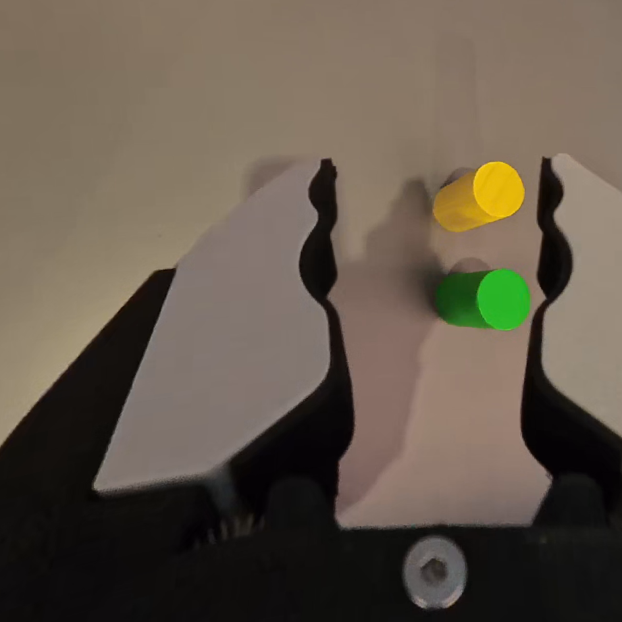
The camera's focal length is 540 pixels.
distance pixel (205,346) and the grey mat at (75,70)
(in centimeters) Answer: The vector from pixel (205,346) to the grey mat at (75,70) has a length of 26.7 cm.
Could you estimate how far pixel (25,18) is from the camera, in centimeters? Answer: The z-distance from the camera to pixel (25,18) is 29.2 cm.
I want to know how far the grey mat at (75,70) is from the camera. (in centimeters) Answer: Seen from the camera, the grey mat at (75,70) lies at a depth of 29.6 cm.
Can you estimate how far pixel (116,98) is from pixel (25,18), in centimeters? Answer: The distance from pixel (25,18) to pixel (116,98) is 5.7 cm.
